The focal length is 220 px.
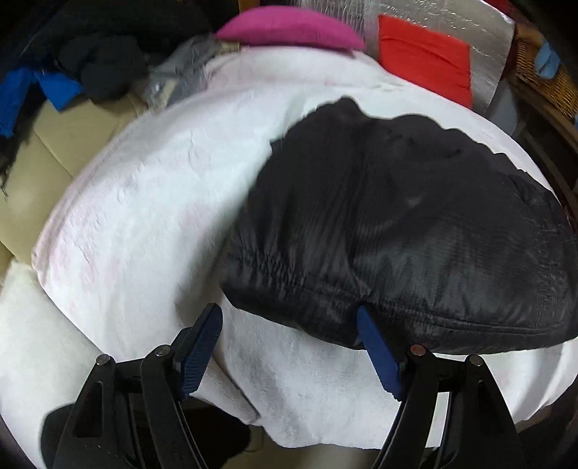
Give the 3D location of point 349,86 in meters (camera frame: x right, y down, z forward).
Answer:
(0.145, -0.383, 0.407)

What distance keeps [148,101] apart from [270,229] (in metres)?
0.534

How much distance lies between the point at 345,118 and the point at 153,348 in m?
0.291

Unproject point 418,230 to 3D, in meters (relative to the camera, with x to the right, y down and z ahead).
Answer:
(0.078, -0.011, 0.116)

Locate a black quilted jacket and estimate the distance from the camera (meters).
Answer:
(390, 231), 0.121 meters

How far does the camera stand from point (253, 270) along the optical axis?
0.125 m

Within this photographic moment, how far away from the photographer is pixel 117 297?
17.3 centimetres

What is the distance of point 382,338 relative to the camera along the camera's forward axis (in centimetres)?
7.9

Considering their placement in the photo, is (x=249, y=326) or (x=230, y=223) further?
(x=230, y=223)

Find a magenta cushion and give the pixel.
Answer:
(289, 26)

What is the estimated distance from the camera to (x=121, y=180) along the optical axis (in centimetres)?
25.3

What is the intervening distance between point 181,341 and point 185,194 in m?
0.181

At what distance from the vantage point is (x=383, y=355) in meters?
0.075

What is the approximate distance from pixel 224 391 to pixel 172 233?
0.150 m

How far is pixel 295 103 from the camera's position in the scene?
0.315 metres

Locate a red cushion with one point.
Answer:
(426, 58)

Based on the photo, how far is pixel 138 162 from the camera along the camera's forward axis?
0.270m

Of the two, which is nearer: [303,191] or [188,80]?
[303,191]

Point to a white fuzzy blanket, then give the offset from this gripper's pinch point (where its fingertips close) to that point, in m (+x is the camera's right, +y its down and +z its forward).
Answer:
[151,201], offset (-0.159, -0.089, 0.089)

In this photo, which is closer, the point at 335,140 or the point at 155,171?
the point at 335,140

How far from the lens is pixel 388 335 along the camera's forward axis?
80mm
